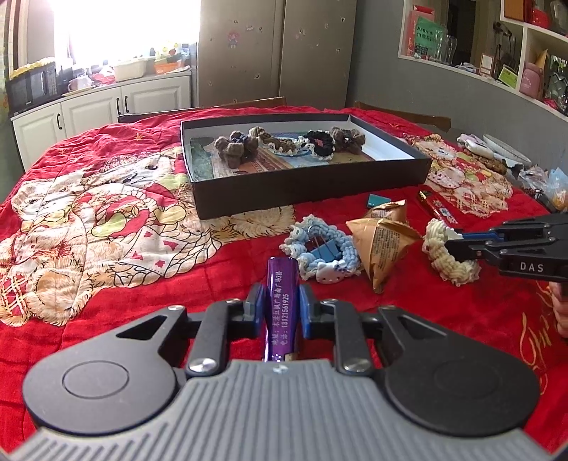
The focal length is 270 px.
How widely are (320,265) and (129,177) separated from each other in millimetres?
269

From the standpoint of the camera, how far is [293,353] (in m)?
0.116

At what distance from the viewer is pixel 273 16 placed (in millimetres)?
1068

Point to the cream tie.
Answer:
(440, 255)

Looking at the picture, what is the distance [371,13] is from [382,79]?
0.464m

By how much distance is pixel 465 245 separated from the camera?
0.649ft

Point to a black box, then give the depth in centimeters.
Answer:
(312,184), 27.0 centimeters

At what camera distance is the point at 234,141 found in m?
0.322

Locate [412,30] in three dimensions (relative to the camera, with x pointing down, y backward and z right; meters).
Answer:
(-1.017, -0.969, 0.684)

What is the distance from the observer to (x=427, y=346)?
0.203 feet

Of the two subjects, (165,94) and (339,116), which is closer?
(339,116)

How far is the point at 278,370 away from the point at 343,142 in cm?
38.0

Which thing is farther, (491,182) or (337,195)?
(491,182)

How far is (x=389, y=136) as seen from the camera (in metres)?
0.399

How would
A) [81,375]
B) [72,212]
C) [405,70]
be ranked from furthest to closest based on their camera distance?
1. [405,70]
2. [72,212]
3. [81,375]

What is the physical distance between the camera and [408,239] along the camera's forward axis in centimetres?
18.4

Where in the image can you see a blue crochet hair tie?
[320, 248]

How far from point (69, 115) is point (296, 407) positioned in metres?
1.935

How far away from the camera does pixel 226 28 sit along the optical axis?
3.394 feet

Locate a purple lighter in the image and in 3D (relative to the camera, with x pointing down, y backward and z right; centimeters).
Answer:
(281, 274), at (2.7, -14.1, 0.0)

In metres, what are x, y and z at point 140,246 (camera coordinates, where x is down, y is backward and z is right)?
(0.018, -0.203, -0.121)
